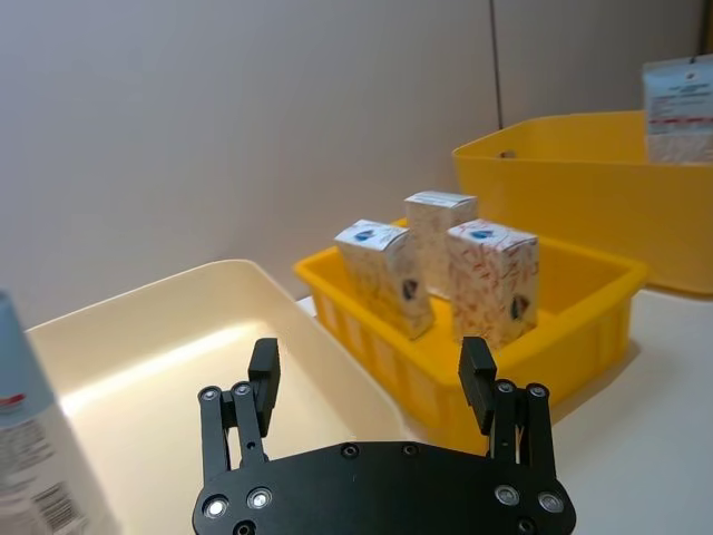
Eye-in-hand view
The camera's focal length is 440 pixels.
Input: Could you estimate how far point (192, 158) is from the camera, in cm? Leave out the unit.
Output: 41.8
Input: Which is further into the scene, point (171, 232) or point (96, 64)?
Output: point (171, 232)
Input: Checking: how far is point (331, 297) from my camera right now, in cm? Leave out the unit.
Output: 35.4
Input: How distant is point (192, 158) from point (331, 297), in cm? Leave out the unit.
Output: 19.8
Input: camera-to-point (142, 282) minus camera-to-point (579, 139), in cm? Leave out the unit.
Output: -14.2
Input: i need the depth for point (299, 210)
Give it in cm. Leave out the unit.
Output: 48.5
